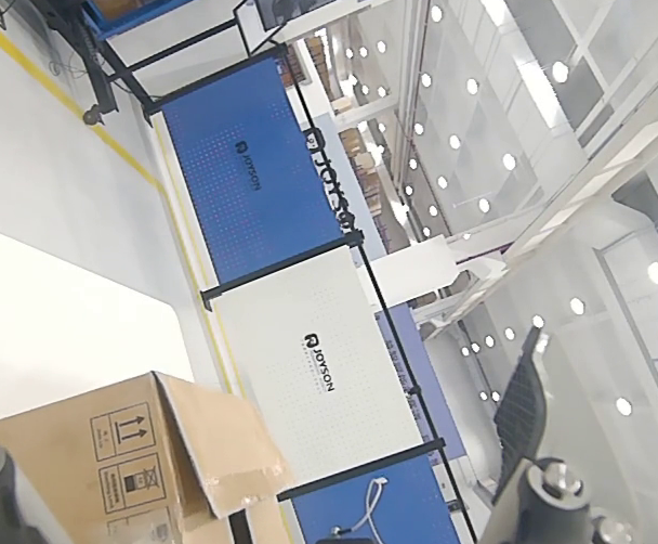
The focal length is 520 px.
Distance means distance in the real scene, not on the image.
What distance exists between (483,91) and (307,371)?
15.958 feet

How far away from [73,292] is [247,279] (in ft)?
9.04

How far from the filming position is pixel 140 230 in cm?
277.0

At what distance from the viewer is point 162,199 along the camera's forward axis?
3423mm

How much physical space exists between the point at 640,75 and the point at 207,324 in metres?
4.19

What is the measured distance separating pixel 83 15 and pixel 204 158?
1160mm

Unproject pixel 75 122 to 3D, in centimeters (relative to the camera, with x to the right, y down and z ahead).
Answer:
(-123.2, -72.9, 246.1)

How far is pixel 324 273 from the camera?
3.32m

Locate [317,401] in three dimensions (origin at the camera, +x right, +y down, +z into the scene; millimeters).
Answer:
(-69, 801, 3179)

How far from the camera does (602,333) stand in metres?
6.38

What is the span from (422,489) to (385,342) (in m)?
0.90

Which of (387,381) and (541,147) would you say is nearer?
(387,381)

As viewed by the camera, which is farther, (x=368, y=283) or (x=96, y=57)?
(x=368, y=283)

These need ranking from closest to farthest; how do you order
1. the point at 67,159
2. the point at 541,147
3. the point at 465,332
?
the point at 67,159 < the point at 541,147 < the point at 465,332

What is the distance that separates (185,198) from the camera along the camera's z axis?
3.55 meters

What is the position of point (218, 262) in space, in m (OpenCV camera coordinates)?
(-0.740, -0.061, 3.434)

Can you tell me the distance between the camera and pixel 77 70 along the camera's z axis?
9.093ft

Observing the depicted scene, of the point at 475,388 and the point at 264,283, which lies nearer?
the point at 264,283

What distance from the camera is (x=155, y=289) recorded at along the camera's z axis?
8.739ft

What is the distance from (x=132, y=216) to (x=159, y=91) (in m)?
1.39

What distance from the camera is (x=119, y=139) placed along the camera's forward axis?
3.02 metres

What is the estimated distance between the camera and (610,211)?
590.9cm

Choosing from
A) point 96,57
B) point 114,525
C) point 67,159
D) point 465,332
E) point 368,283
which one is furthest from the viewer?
point 465,332
